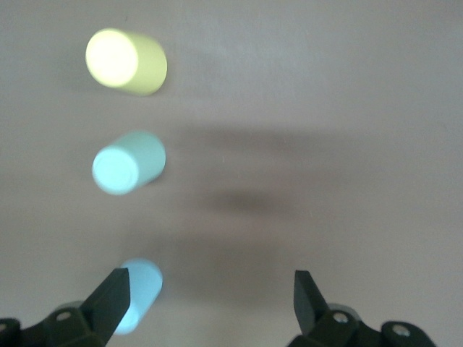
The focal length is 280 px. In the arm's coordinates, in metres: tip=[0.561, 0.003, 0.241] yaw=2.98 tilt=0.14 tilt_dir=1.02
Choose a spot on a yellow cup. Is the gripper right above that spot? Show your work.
Yellow cup: at (126, 61)
Where the gripper would land: (233, 173)
Gap right in the picture ≈ -0.109 m
Gap up in the picture ≈ 0.144 m
Picture right, in the arm's axes = (cos(yaw), sin(yaw)) = (cos(2.98), sin(2.98)) = (-0.987, 0.161)
Picture up, in the arm's axes = (-sin(yaw), cos(yaw)) = (-0.161, -0.987)
Move = gap right · picture right + gap up · picture up = -0.109 · (-0.987, 0.161) + 0.144 · (-0.161, -0.987) = (0.084, -0.160) m
Target = tip + move = (0.561, 0.003) + (0.084, -0.160) = (0.645, -0.157) m
Length of the move = √(0.084² + (-0.160)²) = 0.181 m
Lined up (within 0.02 m)? 0.181 ≥ 0.02, so no
